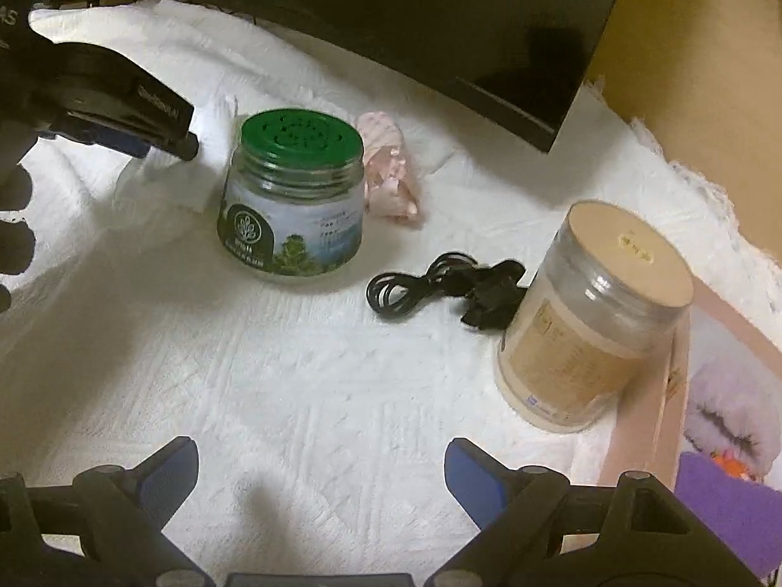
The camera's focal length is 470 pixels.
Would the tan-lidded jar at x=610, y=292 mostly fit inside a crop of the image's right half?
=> Yes.
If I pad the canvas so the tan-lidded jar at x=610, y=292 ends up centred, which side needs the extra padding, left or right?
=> Right.
